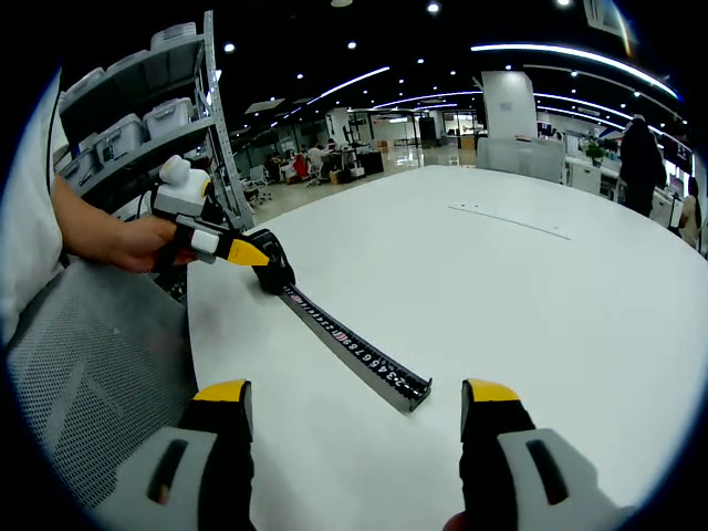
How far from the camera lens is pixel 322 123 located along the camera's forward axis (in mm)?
5361

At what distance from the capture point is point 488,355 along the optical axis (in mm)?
182

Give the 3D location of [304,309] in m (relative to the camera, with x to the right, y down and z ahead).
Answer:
(-0.065, 0.043, 0.275)

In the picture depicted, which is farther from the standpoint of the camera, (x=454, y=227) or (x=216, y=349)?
(x=454, y=227)

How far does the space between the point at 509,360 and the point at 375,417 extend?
128mm

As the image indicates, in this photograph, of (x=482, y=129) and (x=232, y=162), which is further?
(x=482, y=129)

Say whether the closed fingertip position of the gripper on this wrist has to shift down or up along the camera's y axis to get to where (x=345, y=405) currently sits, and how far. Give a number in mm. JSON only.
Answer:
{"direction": "down", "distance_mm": 47}

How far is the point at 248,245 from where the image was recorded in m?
0.254

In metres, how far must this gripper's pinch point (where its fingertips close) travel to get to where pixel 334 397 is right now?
0.073

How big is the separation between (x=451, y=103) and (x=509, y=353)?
6872mm

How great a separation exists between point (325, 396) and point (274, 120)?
266.16 inches

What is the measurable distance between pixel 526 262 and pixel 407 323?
0.210m

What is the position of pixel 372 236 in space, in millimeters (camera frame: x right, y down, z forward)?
(26, -71, 437)

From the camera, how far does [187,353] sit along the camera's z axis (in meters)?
0.269

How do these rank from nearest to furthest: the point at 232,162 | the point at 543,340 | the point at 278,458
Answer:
the point at 278,458 < the point at 543,340 < the point at 232,162

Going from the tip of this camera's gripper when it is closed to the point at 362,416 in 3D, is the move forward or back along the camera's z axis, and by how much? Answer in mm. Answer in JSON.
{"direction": "forward", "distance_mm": 35}

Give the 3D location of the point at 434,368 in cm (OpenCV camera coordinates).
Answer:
(6.6, 8.3, 18.5)

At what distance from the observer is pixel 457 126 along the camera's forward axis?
493.4 centimetres

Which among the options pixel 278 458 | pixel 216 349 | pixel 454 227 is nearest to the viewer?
pixel 278 458

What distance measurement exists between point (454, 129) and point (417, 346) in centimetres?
666.8

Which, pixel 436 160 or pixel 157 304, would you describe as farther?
pixel 436 160

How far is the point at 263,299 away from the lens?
322mm

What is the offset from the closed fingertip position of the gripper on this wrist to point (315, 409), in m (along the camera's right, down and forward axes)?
(-0.040, 0.053, 0.046)

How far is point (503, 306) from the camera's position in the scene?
0.225 m

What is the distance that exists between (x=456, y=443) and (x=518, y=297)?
185 millimetres

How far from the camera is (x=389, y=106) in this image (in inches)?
206.17

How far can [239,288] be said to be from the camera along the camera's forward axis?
365 millimetres
